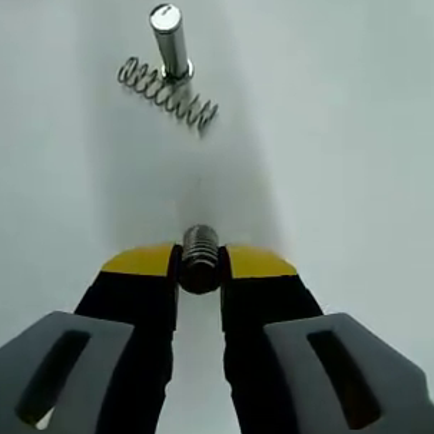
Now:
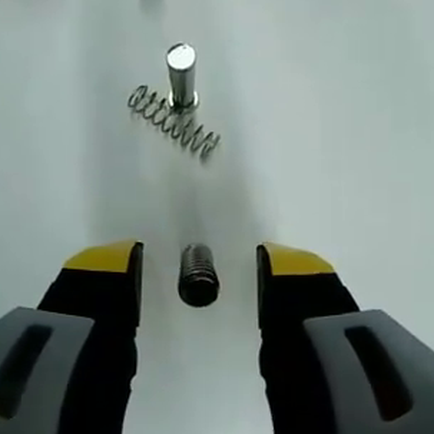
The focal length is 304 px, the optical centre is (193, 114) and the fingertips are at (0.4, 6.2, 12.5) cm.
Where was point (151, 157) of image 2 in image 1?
[147, 133]
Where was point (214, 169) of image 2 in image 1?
[213, 141]
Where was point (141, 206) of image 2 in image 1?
[142, 186]
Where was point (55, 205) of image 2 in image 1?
[54, 192]
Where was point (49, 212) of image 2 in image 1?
[49, 200]
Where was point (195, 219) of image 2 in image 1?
[197, 197]
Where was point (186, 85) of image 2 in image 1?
[177, 51]
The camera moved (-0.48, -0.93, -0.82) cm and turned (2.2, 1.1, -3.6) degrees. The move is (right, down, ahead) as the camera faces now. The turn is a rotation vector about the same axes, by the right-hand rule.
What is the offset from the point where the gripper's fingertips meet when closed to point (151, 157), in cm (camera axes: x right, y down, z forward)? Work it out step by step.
Match in image 1: (147, 133)
Lens distortion: small
Without the rotation = (147, 133) rotated by (-2.2, -1.1, 3.6) degrees = (139, 142)
Disparity in y = 142 - 157 = -15 px
Pixels from centre = 142 - 114 = 28 px
Depth = (focal length · move down - pixels from centre · move ahead) / disparity = (304 · (-0.93) - 28 · (-0.82)) / (-15) = (-282.72 - (-22.96)) / (-15) = -259.76 / (-15) = 17.3 cm
Right of the camera = (x - centre x) · depth / focal length = (151 - 193) · 17.3 / 304 = -2.4 cm
Down from the camera = (y - centre y) · depth / focal length = (157 - 114) · 17.3 / 304 = 2.4 cm
From the fingertips = (right, down, depth) - fingertips = (-2.4, 2.4, 17.3) - (0.4, 6.2, 12.5) = (-2.8, -3.8, 4.8) cm
Between the fingers? no
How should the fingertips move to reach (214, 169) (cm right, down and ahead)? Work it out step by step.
Match in image 1: (213, 141)
Lens distortion: small
Without the rotation = (213, 141) rotated by (-2.2, -1.1, 3.6) degrees = (205, 154)
Disparity in y = 154 - 169 = -15 px
Pixels from centre = 154 - 114 = 40 px
Depth = (focal length · move down - pixels from centre · move ahead) / disparity = (304 · (-0.93) - 40 · (-0.82)) / (-15) = (-282.72 - (-32.8)) / (-15) = -249.92 / (-15) = 16.7 cm
Right of the camera = (x - centre x) · depth / focal length = (214 - 193) · 16.7 / 304 = 1.2 cm
Down from the camera = (y - centre y) · depth / focal length = (169 - 114) · 16.7 / 304 = 3.0 cm
From the fingertips = (right, down, depth) - fingertips = (1.2, 3.0, 16.7) - (0.4, 6.2, 12.5) = (0.8, -3.2, 4.2) cm
Between the fingers? no
